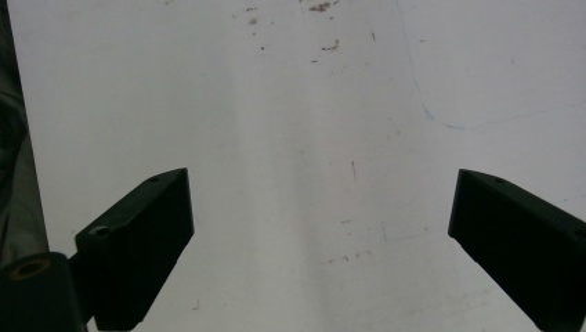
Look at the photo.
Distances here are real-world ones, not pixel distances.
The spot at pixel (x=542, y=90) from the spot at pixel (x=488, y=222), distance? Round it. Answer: Roughly 22 cm
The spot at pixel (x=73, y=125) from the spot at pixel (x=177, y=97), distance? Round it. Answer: Roughly 8 cm
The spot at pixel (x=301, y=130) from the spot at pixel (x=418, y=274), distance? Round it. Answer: Roughly 14 cm
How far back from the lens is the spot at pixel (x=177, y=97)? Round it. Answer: Roughly 23 cm
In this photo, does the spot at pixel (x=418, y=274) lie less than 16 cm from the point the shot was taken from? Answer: No
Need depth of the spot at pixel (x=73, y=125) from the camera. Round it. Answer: Roughly 23 cm
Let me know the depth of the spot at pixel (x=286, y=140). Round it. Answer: Roughly 23 cm
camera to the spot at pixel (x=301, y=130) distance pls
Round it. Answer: Roughly 23 cm
